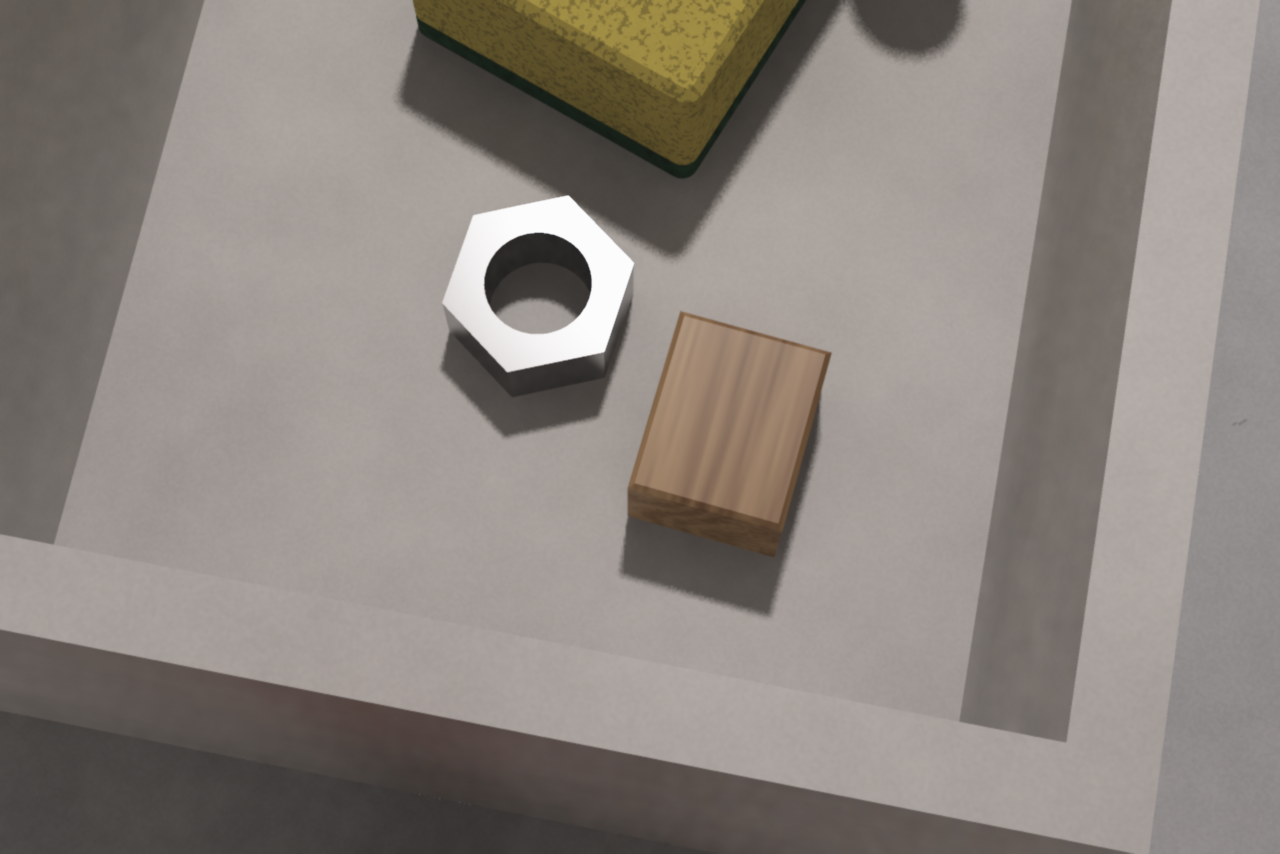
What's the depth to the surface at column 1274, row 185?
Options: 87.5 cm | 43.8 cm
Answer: 43.8 cm
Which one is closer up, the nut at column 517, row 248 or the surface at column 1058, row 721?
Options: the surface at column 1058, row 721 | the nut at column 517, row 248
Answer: the surface at column 1058, row 721
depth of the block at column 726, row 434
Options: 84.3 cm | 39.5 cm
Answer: 39.5 cm
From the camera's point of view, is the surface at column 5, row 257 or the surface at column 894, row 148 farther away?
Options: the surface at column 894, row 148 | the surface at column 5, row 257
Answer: the surface at column 894, row 148
